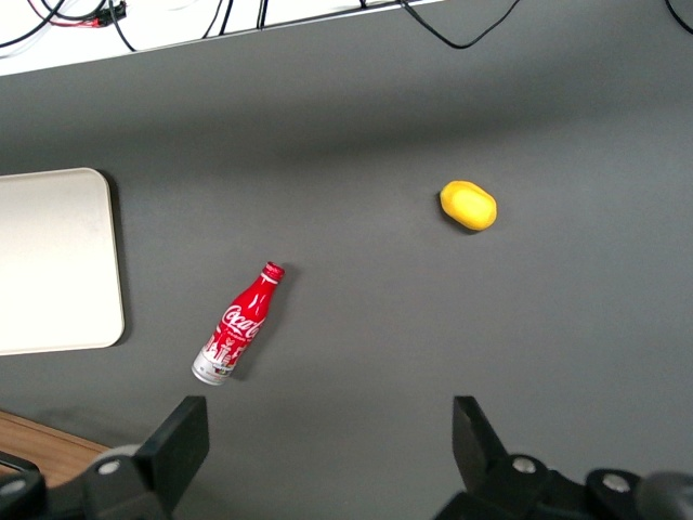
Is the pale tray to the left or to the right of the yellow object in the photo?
Left

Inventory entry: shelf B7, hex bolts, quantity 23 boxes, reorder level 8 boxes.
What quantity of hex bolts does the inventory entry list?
The entry lists 23 boxes of hex bolts.

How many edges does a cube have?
A cube has 12 edges.

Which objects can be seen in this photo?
Bottle, yellow object, pale tray, cables, black gripper parts

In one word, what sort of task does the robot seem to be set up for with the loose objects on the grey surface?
Picking

What is the distance between the red cola bottle at pixel (240, 326) and the point at pixel (39, 454), measured point to point? Answer in a sentence.
From the red cola bottle at pixel (240, 326) to the point at pixel (39, 454) it is 13.4 inches.

